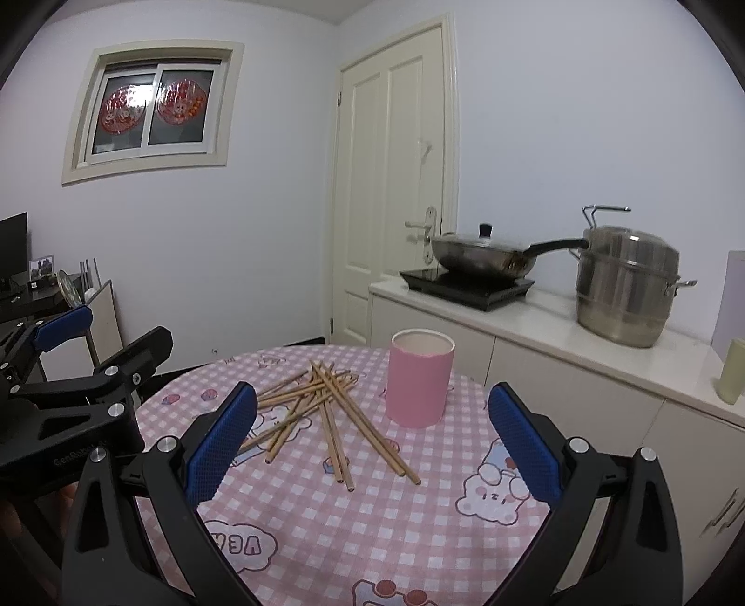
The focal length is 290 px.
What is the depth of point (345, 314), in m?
1.839
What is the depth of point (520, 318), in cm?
58.9
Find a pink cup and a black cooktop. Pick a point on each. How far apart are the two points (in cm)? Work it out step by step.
Pink cup: at (420, 362), depth ≈ 31.9 cm
Black cooktop: at (479, 293), depth ≈ 63.1 cm
Offset in the image plane ≈ 21.4 cm
Depth offset = 63.1 - 31.9 = 31.2 cm
Straight-line distance = √(offset in the image plane² + depth offset²) = √(21.4² + 31.2²) = 37.8 cm
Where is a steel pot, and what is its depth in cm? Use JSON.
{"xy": [617, 289], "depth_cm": 42.8}
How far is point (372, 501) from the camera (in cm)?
23.2
